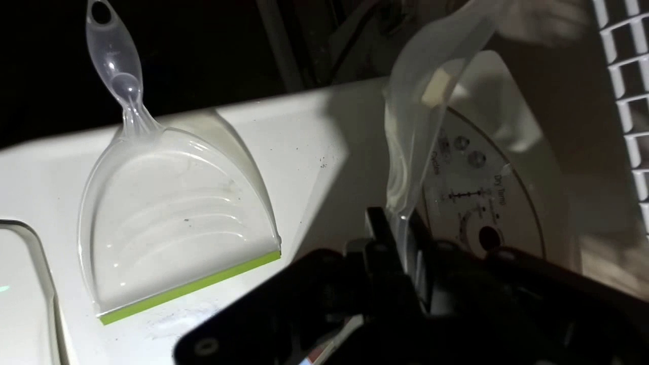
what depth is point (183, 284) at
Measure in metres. Point (183, 284) sits 0.425 m from the camera.
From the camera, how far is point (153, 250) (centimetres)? The range from the camera to point (153, 250) is 41.7 cm.
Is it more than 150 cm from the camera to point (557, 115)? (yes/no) No
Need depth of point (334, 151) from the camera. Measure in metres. In camera coordinates, point (334, 151) has a depth of 0.496 m.
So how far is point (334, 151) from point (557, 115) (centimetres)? A straight line from point (334, 151) to point (557, 115) would be 42.9 cm long.
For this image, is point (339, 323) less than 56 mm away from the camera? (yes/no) No
